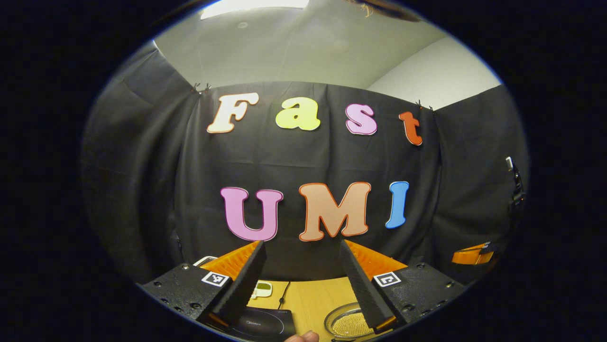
point 356,238 depth (from camera): 25 inches
point 353,233 z-depth: 25 inches
point 261,176 z-depth: 25 inches
point 381,220 z distance from camera: 25 inches
closer: point 349,81 or point 415,194: Point 415,194
Euclidean distance point 261,176 to point 322,271: 24 inches
